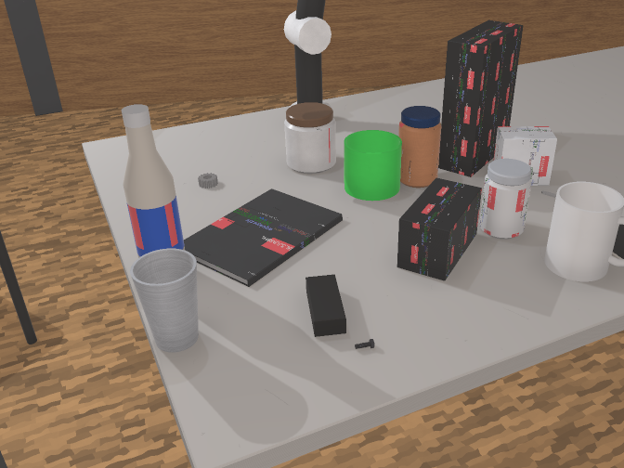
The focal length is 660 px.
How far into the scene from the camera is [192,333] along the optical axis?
75.3 centimetres

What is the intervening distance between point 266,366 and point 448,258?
10.78 inches

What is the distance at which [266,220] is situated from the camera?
974mm

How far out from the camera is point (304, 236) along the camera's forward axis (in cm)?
93.3

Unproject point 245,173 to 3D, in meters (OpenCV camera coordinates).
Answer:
(-0.114, -0.105, 1.133)

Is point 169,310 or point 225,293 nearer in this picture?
point 169,310

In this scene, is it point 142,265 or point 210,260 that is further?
point 210,260

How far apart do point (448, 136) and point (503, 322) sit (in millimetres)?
411

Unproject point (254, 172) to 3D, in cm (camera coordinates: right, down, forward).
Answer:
(-9.8, -10.6, 113.5)

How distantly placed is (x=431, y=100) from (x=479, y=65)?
0.406 metres

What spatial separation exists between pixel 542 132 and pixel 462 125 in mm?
127

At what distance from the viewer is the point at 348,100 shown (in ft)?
4.634

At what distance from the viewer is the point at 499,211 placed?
902 millimetres

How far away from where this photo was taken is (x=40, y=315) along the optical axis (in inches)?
81.74

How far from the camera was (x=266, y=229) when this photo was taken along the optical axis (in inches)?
37.46

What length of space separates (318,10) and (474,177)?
1.357 feet

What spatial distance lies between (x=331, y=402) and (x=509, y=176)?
1.322 ft

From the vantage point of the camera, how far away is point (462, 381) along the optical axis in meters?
0.709

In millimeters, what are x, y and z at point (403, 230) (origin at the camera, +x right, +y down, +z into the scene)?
(118, -4, 843)

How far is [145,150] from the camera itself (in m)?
0.779
